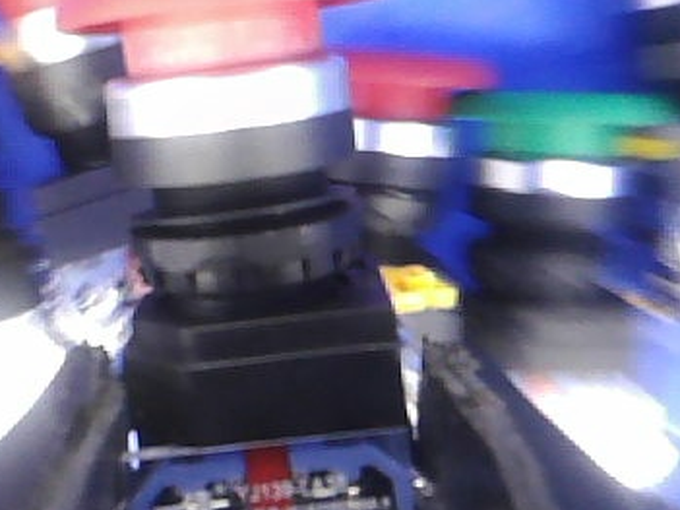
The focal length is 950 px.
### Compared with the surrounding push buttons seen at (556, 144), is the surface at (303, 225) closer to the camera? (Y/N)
Y.

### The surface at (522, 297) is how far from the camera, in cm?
17.2 centimeters.

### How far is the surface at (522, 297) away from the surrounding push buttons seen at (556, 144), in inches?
1.1 inches.

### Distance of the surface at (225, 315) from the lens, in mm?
111 millimeters.

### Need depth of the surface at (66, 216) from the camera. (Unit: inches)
6.2 inches.

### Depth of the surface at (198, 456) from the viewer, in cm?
10.9 centimeters.

